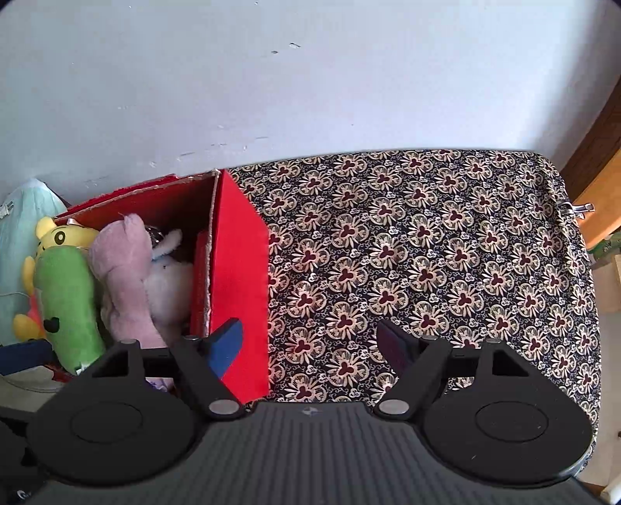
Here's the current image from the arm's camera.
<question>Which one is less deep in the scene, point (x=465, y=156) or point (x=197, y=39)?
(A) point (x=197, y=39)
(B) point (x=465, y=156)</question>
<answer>(A)</answer>
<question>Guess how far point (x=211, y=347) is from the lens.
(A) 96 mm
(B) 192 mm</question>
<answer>(A)</answer>
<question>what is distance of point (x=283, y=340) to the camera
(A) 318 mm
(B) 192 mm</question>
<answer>(A)</answer>
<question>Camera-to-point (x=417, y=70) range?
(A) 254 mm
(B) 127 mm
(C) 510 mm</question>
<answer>(A)</answer>
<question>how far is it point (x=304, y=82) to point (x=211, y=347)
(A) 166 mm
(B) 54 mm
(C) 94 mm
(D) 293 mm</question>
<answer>(D)</answer>
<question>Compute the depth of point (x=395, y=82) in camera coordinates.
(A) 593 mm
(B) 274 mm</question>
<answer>(B)</answer>
